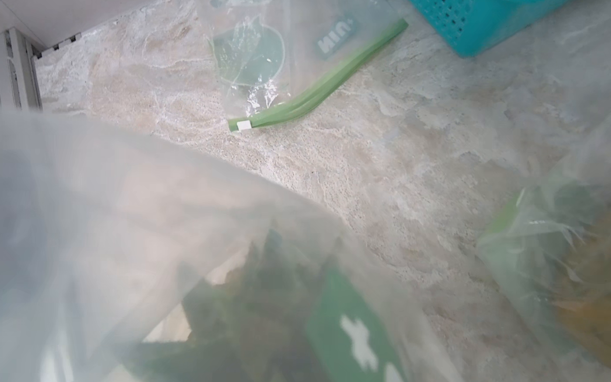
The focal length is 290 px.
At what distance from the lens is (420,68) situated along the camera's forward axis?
1.240 ft

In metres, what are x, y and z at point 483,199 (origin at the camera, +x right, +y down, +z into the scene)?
(0.177, 0.010, 0.323)

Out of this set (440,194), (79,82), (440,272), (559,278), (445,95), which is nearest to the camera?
(559,278)

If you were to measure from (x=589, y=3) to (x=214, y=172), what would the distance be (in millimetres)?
461

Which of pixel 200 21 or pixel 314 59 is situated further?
pixel 200 21

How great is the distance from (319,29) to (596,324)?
1.238ft

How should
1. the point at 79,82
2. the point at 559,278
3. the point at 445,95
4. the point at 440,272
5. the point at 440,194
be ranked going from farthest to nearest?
the point at 79,82, the point at 445,95, the point at 440,194, the point at 440,272, the point at 559,278

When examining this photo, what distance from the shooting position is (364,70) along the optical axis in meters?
0.384

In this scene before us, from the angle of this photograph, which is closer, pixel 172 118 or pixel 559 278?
pixel 559 278

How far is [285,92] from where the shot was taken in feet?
1.217

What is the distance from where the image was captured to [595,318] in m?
0.222

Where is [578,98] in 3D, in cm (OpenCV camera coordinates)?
(28.2, -8.8, 35.6)

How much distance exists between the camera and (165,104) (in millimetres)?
383

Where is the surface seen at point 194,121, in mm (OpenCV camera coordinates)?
(-144, -82, 371)

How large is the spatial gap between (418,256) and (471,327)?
73mm

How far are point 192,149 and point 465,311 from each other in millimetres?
335

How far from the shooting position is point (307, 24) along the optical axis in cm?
40.2

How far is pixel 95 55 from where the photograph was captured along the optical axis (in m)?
0.421

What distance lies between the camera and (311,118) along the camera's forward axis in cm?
36.4

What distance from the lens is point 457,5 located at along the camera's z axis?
330mm

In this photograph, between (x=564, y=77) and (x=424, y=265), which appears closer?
(x=424, y=265)

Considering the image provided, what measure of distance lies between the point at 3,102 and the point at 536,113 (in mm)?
693

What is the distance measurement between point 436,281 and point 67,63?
0.566 m
